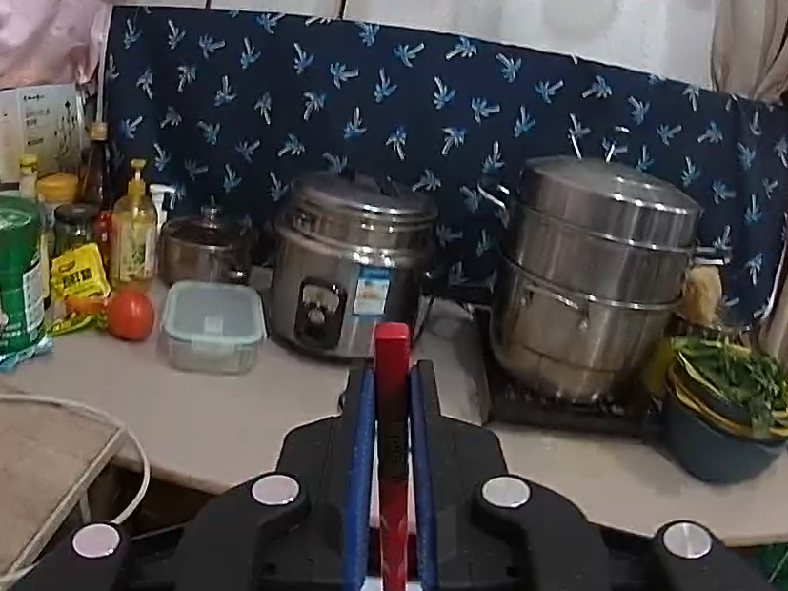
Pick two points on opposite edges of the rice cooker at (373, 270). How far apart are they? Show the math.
Physical size: about 23.4 cm
Opposite edges: (276, 260), (429, 276)
Size in pixels = sqrt((429 - 276)^2 + (276 - 260)^2) = 154 px
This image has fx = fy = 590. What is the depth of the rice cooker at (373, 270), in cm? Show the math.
Depth = focal length * physical size / size in pixels = 590 * 23.4 / 154 = 89.6 cm
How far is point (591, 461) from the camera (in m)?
0.731
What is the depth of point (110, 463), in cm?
57.1
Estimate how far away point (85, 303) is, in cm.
81.9
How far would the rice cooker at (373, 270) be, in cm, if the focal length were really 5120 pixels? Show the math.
Depth = focal length * physical size / size in pixels = 5120 * 23.4 / 154 = 778.0 cm
